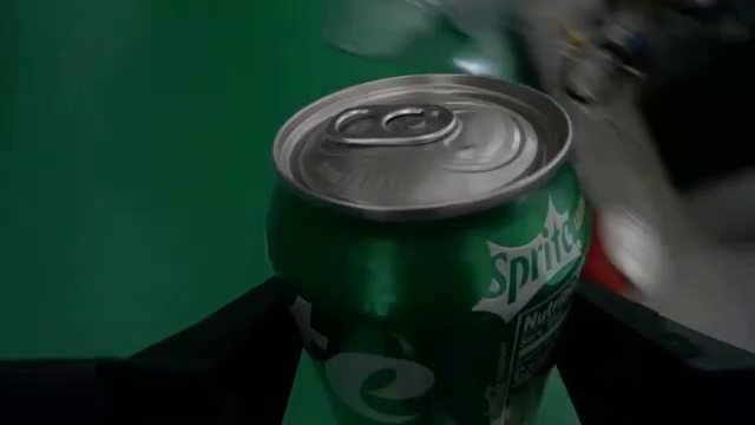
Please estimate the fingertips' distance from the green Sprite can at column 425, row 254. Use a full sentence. Measured at the fingertips, my distance to the green Sprite can at column 425, row 254 is 42 mm.
